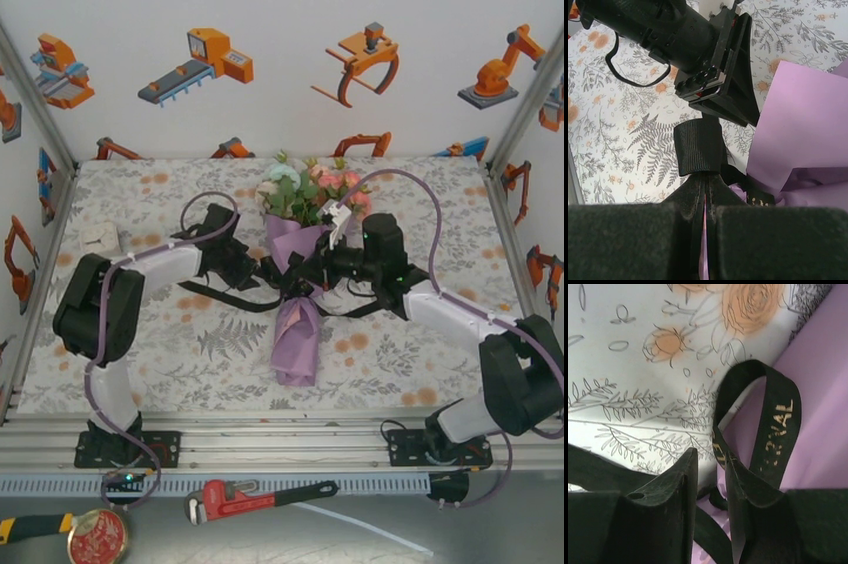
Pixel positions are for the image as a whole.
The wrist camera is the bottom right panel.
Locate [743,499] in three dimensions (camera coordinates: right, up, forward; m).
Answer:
(0.011, -0.024, 0.071)

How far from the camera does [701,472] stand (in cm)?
20.9

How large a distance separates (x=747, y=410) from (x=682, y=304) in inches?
3.50

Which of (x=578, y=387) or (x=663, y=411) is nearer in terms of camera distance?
(x=578, y=387)

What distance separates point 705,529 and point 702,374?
0.128 m

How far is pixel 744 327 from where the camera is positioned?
0.130 m

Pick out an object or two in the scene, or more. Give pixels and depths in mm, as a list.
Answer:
- ribbon (781, 418): 137 mm

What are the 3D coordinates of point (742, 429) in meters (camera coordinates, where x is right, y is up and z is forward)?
(0.026, -0.005, 0.171)

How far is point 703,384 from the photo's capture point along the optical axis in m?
0.141

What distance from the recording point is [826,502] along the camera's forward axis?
1.26 inches

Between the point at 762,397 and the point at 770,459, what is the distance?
44 millimetres

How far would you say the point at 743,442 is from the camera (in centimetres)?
16.9

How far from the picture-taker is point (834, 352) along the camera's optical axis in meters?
0.131

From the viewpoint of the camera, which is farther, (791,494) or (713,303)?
(713,303)

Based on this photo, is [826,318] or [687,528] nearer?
[687,528]

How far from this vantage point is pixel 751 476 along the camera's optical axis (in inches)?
3.78

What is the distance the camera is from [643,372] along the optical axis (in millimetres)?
114

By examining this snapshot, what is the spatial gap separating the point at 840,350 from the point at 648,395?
0.112m
